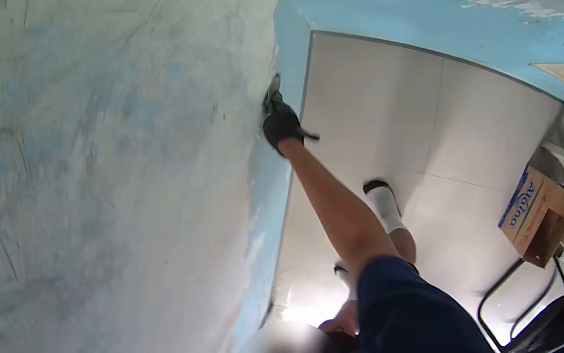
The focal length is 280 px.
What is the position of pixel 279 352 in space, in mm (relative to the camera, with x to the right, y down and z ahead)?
(17, 1211, 1660)

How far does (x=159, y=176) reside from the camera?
26.9cm

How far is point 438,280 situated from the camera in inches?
53.00

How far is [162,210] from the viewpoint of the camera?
0.288 m

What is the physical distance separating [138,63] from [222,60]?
0.166 meters

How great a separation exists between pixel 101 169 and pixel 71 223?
49 mm

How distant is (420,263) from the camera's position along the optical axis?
1.326 meters

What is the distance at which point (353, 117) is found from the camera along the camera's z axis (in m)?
1.115

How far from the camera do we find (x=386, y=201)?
119.5cm

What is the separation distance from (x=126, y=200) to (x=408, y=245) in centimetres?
91.6

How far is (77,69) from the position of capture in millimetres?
137

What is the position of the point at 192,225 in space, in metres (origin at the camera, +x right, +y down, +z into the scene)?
(-0.123, 0.069, 0.372)

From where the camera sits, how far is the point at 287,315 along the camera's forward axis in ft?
5.432

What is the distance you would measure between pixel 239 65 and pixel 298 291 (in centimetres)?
157.1

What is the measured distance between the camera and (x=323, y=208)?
467 mm

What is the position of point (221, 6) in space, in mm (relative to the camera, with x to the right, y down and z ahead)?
(-70, -214, 300)

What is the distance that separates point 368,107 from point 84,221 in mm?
1077
